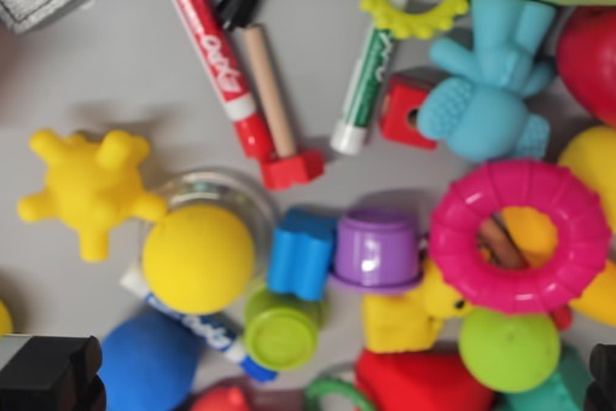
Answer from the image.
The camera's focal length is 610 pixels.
<question>When pixel columns are numbered from the left, which object has the smaller column index, the blue block at <302, 254> or the yellow ball at <199, 258>?</question>
<answer>the yellow ball</answer>
<question>Nudging the yellow ball at <199, 258> so it sits further from the image's vertical centre line means moving it which way, right or left?</question>
<answer>left</answer>
<question>If the yellow spiky toy at <88, 187> tows the purple cup at <377, 248> behind it, which way is the pair heading in the image, left or right?</question>
<answer>left</answer>
<question>If the image is read out row by row starting from the top, is the lime cup at <280, 329> reached after the yellow ball at <199, 258>?</question>
<answer>yes</answer>
